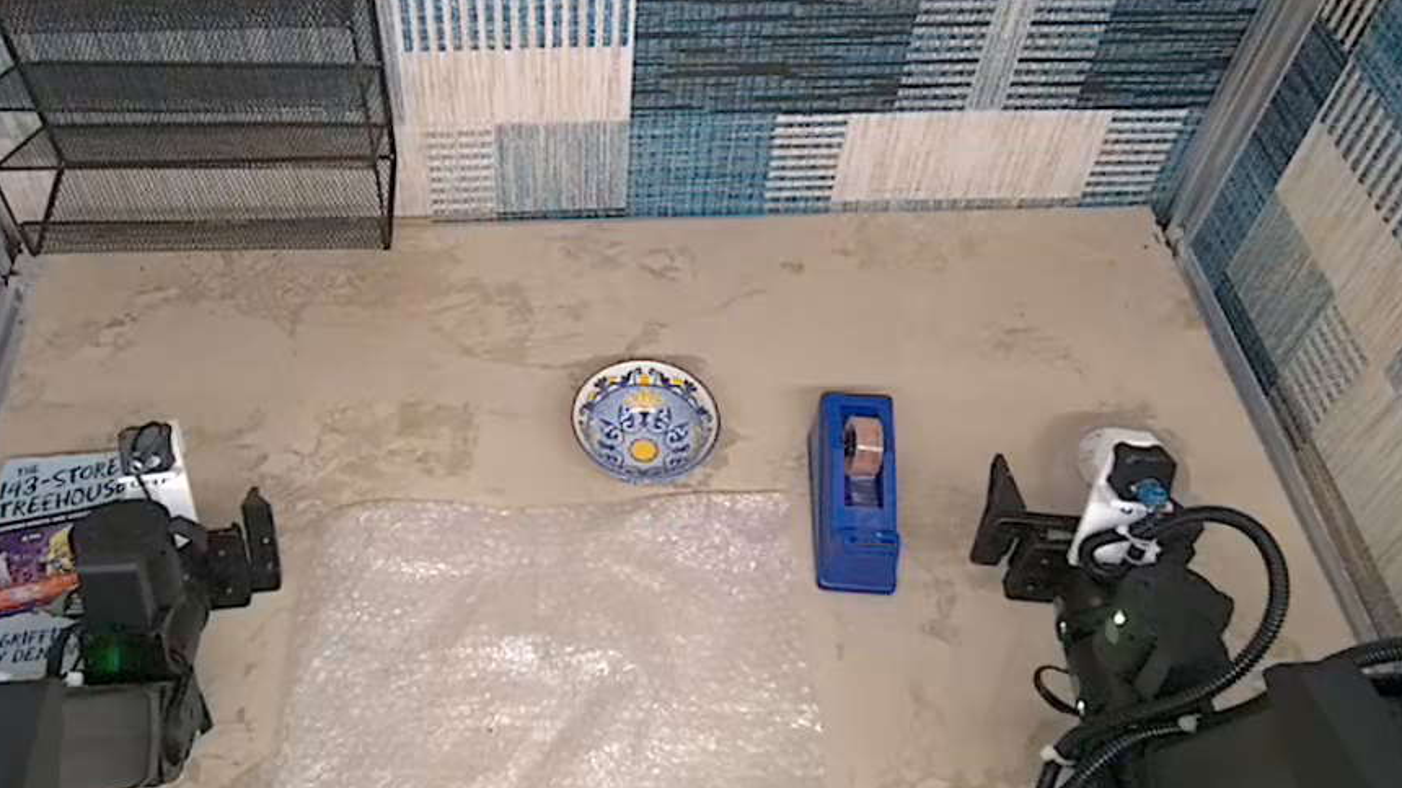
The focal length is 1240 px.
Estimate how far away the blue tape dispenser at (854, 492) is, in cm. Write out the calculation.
True size ~ 16.0 cm
Edges: (851, 391), (858, 593)
Size in pixels = sqrt((858 - 851)**2 + (593 - 391)**2) = 202 px
Depth = focal length * true size / size in pixels = 1240 * 16.0 / 202 = 98.2 cm
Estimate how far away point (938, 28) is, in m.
1.12
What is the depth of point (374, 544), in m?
1.00
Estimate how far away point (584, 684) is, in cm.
92.3
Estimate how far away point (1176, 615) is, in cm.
70.3
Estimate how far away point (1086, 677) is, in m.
0.77
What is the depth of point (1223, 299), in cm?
121.7
